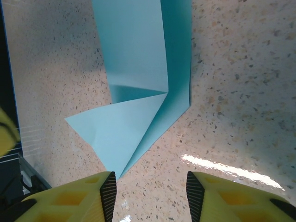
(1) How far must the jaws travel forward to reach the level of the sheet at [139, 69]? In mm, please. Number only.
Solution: 91
